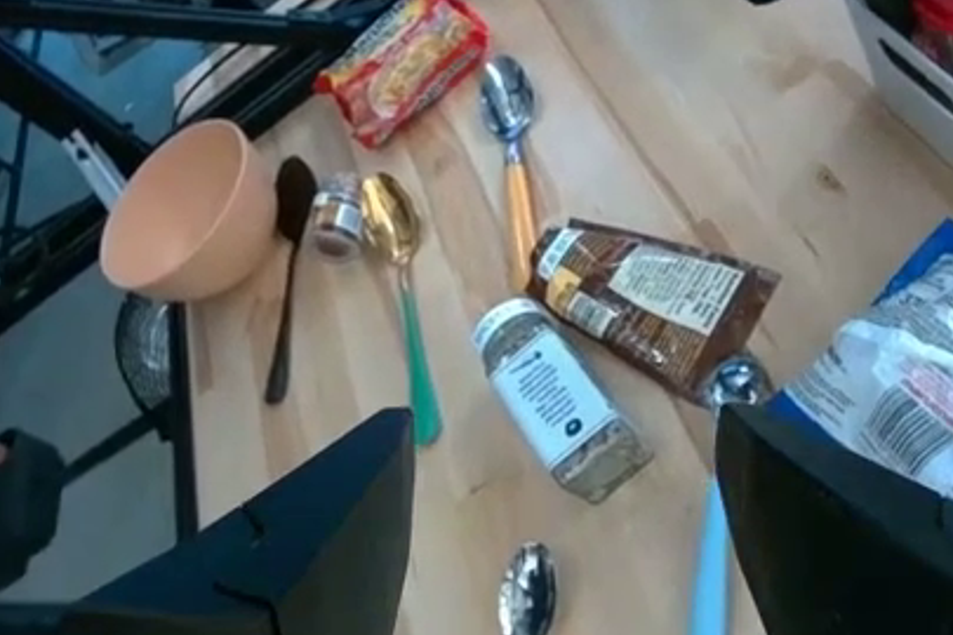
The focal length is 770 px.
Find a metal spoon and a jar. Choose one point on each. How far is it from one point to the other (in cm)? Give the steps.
Metal spoon: pixel (389, 217), depth ≈ 52.3 cm
Jar: pixel (584, 440), depth ≈ 35.5 cm
Offset in the image plane ≈ 17.1 cm
Depth offset = 52.3 - 35.5 = 16.8 cm
Straight-line distance = √(offset in the image plane² + depth offset²) = √(17.1² + 16.8²) = 24.0 cm
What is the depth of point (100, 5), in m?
0.582
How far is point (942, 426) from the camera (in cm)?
27.1
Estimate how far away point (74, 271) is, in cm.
76.3
